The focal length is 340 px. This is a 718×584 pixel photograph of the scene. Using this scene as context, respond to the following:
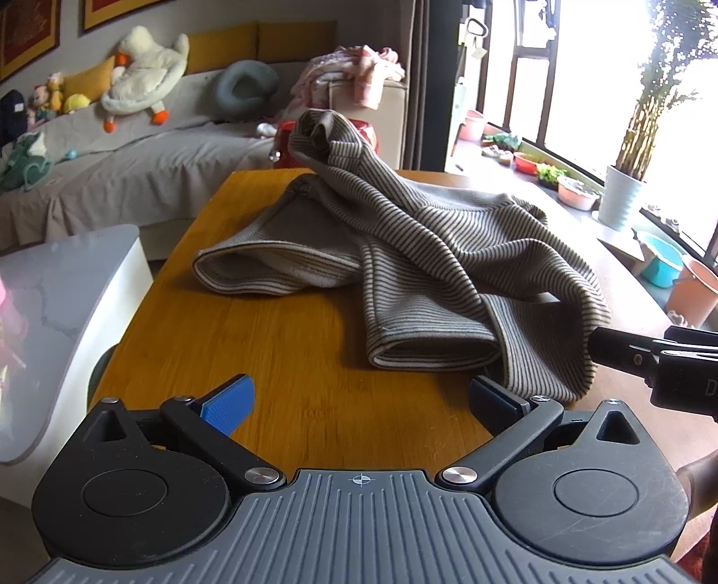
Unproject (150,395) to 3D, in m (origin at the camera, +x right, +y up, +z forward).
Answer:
(-0.138, -0.065, 0.184)

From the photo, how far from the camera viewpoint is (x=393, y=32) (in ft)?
3.259

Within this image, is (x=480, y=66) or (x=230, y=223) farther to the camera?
(x=480, y=66)

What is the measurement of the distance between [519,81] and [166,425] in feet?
12.781

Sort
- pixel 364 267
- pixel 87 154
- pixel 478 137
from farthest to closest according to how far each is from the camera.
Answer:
1. pixel 478 137
2. pixel 87 154
3. pixel 364 267

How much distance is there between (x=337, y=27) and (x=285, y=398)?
184.5cm

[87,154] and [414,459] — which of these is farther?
[87,154]

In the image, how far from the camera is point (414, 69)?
1.019 meters

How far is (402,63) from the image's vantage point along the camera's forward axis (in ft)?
3.311

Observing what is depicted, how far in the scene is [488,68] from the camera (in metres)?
3.217

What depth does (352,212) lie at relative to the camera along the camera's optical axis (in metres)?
0.299

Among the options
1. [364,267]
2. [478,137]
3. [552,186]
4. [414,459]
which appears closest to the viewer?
[414,459]

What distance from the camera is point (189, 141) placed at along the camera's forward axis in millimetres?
1042

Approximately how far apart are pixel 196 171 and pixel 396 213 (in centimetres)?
93.3

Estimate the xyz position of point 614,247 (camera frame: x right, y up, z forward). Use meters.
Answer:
(1.043, 0.200, 1.086)

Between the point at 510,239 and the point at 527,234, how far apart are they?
20 mm

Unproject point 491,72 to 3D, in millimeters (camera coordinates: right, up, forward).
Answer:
(1588, 2713, 3190)

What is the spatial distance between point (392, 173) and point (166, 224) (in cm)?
103.9

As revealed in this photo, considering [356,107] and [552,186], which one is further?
[552,186]

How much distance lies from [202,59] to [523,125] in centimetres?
303.5

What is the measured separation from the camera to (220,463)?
0.065 meters

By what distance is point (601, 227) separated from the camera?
1.208 metres

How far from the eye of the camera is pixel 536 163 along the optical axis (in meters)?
2.344
